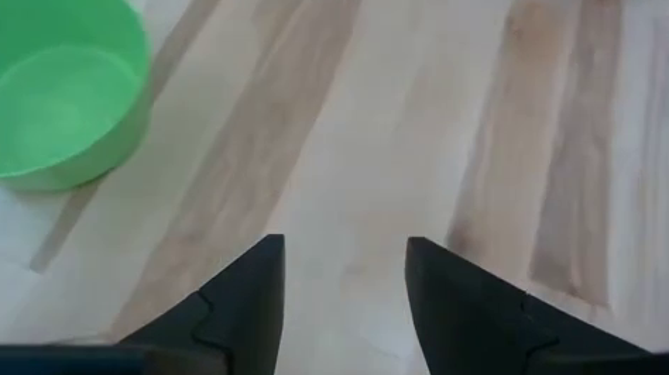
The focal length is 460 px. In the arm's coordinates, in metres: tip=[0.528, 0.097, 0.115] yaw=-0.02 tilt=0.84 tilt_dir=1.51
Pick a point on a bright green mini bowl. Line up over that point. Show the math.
Bright green mini bowl: pixel (20, 71)
Where the gripper would land: (321, 332)
Gap right in the picture: about -0.172 m
Gap up in the picture: about 0.141 m
Picture right, in the arm's axes = (cos(yaw), sin(yaw)) = (cos(-0.02), sin(-0.02)) = (1.000, -0.020)
Picture up, in the arm's axes = (-sin(yaw), cos(yaw)) = (0.020, 1.000)
Move = gap right * picture right + gap up * picture up = -0.172 * (1.000, -0.020) + 0.141 * (0.020, 1.000) = (-0.169, 0.144) m
Goal = tip + move = (0.528, 0.097) + (-0.169, 0.144) = (0.359, 0.241) m
Length of the move = sqrt((-0.169)^2 + 0.144^2) = 0.222 m
Lined up already (within 0.02 m)? 0.222 >= 0.02, so no
